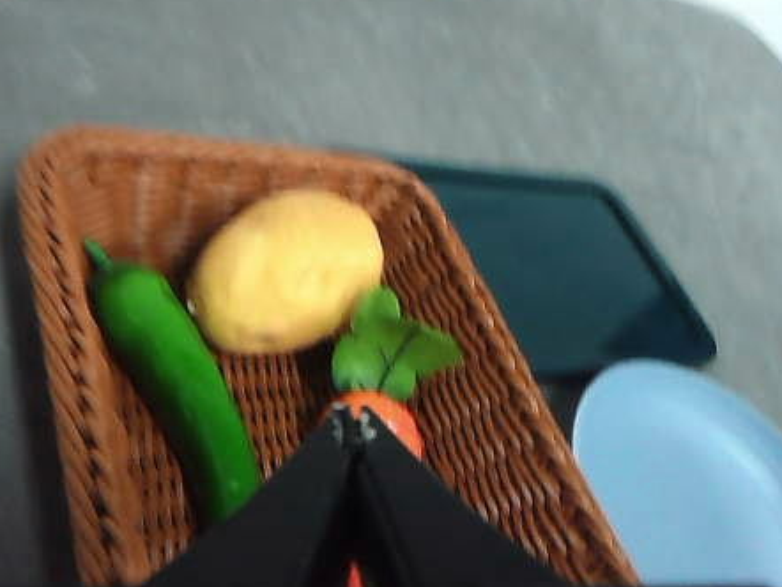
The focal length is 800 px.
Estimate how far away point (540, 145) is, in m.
0.619
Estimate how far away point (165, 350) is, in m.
0.295
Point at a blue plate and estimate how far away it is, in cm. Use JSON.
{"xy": [712, 499], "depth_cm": 45.3}
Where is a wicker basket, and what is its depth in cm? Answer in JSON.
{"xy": [153, 195], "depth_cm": 34.2}
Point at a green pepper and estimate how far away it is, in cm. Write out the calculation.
Pixel: (156, 342)
Endpoints: (137, 388), (209, 350)
Size in the image = sqrt((209 - 137)^2 + (388 - 350)^2) = 81 px
True size: about 3.0 cm
Distance from the camera = focal length * true size / size in the image = 800 * 3.0 / 81 = 29.6 cm
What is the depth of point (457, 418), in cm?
35.5
